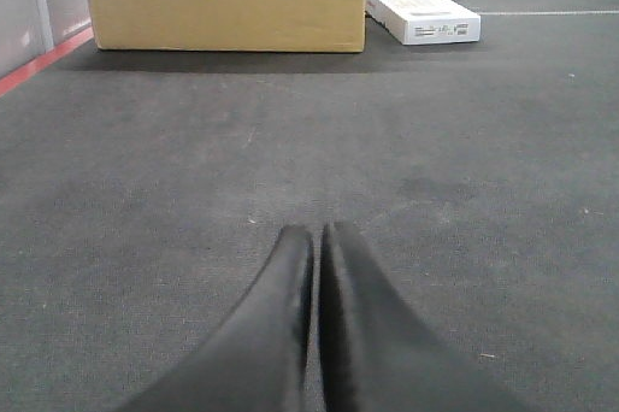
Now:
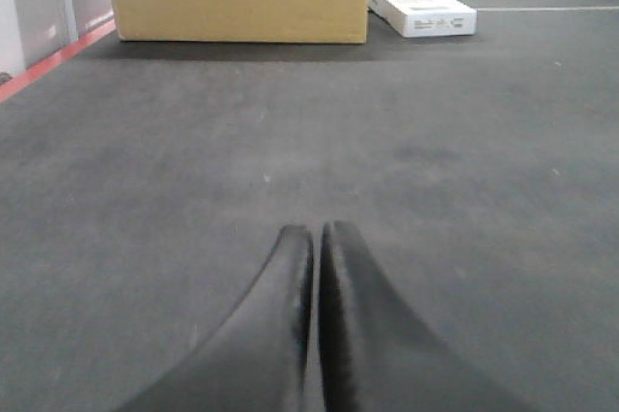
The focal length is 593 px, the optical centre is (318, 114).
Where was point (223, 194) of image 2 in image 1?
[202, 241]
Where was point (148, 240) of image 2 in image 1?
[109, 305]
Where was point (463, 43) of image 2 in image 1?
[467, 52]
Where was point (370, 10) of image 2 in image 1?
[367, 15]
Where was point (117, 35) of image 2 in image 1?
[95, 44]
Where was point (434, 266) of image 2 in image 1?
[452, 342]
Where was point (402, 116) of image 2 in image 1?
[406, 139]
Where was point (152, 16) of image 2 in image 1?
[132, 23]
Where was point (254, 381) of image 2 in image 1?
on the gripper
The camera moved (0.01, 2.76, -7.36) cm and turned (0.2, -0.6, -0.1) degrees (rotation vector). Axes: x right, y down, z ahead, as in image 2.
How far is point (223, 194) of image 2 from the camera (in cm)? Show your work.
Same point in image 1: (202, 241)
Lens distortion: small
With the camera's turn undone = (202, 241) rotated by (-0.2, 0.6, 0.1) degrees = (208, 243)
Disparity in y = 243 − 194 = 49 px
Pixels from centre = 243 − 114 = 129 px
Depth = (focal length × move down − pixels from centre × move ahead) ÷ disparity = (593 × 2.76 − 129 × (-7.36)) ÷ 49 = (1636.68 − (-949.44)) ÷ 49 = 2586.12 ÷ 49 = 52.8 cm
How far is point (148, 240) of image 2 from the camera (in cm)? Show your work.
Same point in image 1: (109, 305)
Lens distortion: small
With the camera's turn undone = (109, 305) rotated by (-0.2, 0.6, 0.1) degrees = (115, 306)
Disparity in y = 306 − 240 = 66 px
Pixels from centre = 306 − 114 = 192 px
Depth = (focal length × move down − pixels from centre × move ahead) ÷ disparity = (593 × 2.76 − 192 × (-7.36)) ÷ 66 = (1636.68 − (-1413.12)) ÷ 66 = 3049.8 ÷ 66 = 46.2 cm
